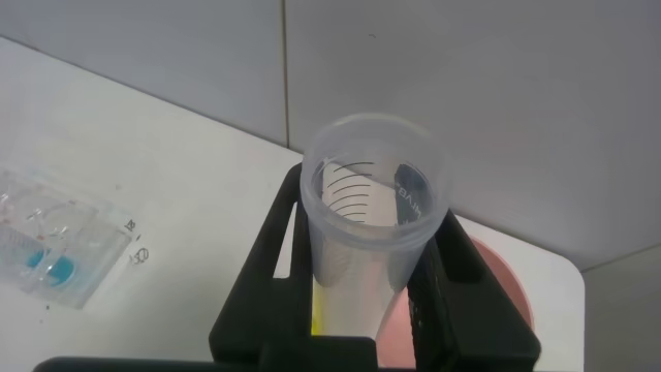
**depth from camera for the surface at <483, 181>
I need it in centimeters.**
34.5 centimeters.

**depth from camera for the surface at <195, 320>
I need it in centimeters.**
33.0 centimeters.

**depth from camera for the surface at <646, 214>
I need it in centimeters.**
29.9 centimeters.

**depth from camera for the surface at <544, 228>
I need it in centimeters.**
36.9 centimeters.

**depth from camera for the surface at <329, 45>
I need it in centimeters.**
27.9 centimeters.

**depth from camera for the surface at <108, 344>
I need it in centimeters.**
31.3 centimeters.

